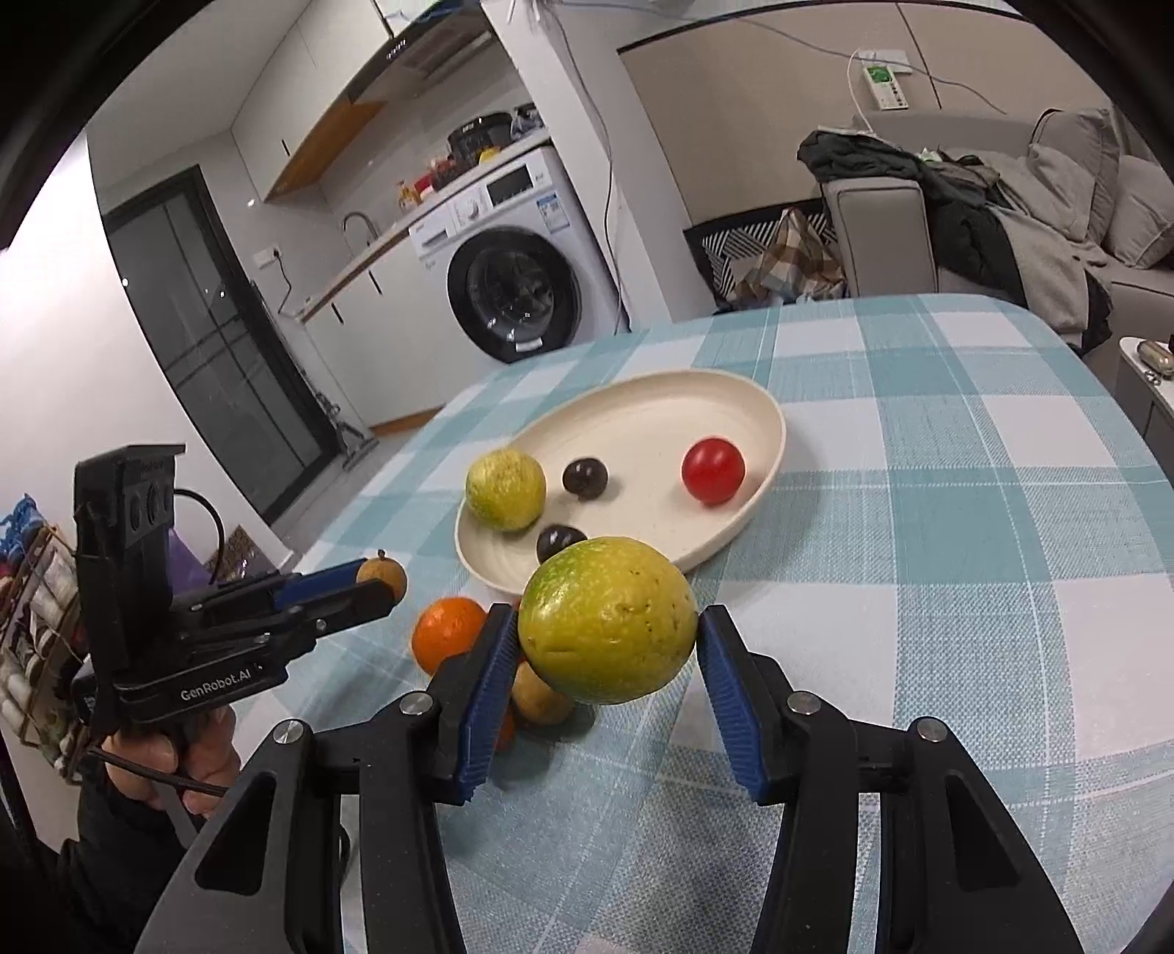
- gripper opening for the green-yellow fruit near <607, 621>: 4.6 cm
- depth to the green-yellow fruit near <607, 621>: 10.3 cm
